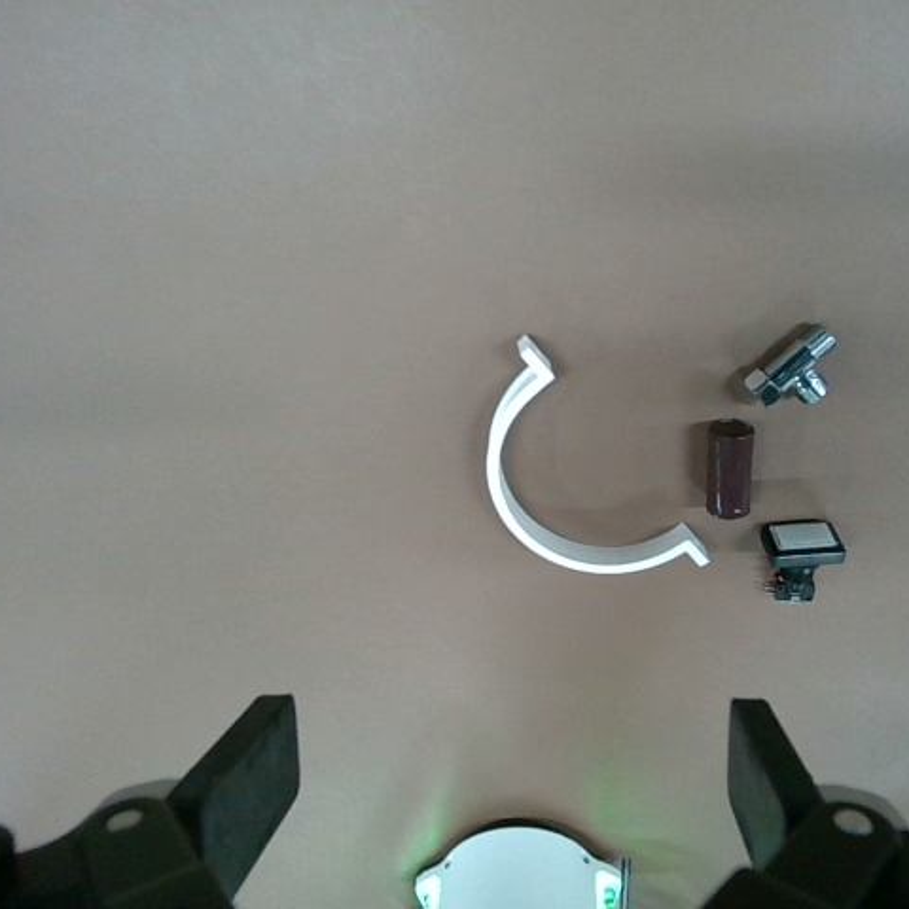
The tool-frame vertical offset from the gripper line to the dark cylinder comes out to 5 cm up.
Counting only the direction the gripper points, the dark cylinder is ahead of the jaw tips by 30 cm.
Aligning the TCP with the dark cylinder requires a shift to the right.
